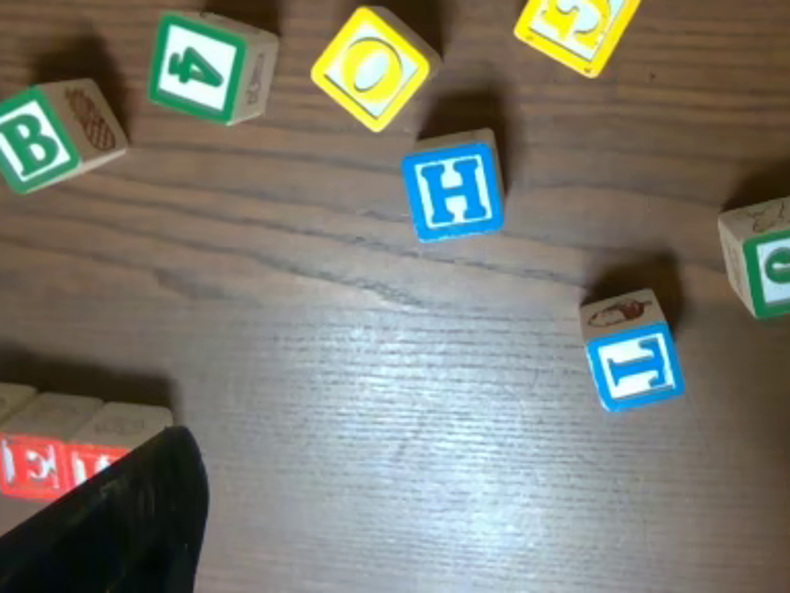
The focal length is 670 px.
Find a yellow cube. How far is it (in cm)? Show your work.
Pixel: (375, 66)
Edges: (338, 35), (409, 96)
Span in pixels = √((409 − 338)² + (96 − 35)²) = 94 px
Actual span ≈ 3.0 cm
Distance from the camera = focal length × actual span / span in pixels = 670 × 3.0 / 94 = 21.4 cm
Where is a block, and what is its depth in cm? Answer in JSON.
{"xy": [581, 7], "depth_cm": 20.5}
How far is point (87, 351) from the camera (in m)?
0.286
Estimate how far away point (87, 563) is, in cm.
6.9
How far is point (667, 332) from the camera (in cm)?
23.3
